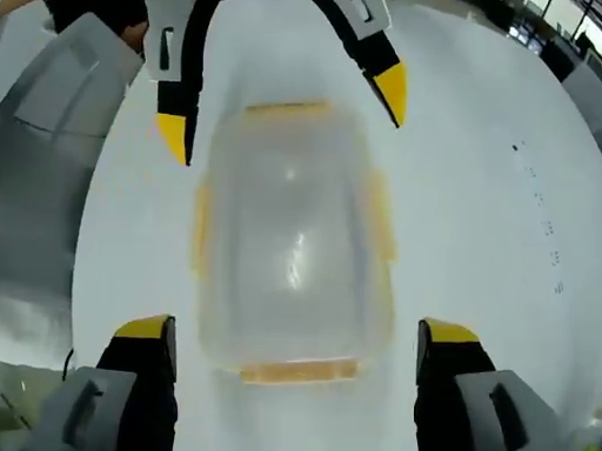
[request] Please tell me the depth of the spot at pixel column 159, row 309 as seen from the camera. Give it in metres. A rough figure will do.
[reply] Estimated at 0.19 m.
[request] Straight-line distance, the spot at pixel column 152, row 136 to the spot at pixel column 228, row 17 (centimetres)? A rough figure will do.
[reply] Around 33 cm, point to point.
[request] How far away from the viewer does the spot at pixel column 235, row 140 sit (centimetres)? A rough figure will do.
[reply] Looks like 24 cm.
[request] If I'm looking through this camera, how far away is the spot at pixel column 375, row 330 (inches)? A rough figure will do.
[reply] The spot at pixel column 375, row 330 sits about 7 in away.
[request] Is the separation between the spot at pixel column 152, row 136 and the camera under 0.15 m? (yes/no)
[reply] no
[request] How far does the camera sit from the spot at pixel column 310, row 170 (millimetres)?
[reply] Close to 231 mm.
